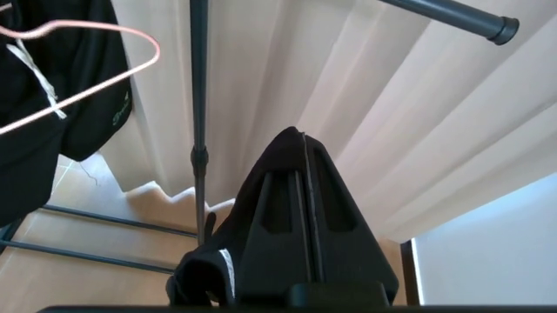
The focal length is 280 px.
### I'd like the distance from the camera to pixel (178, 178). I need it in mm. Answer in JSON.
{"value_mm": 1224}

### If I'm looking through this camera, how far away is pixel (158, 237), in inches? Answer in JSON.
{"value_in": 48.8}

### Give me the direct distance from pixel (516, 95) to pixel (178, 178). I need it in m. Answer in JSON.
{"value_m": 1.159}

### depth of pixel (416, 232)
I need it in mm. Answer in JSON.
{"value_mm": 1322}

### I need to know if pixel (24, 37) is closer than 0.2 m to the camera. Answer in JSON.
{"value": false}

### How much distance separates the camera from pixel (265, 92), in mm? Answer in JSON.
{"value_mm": 772}

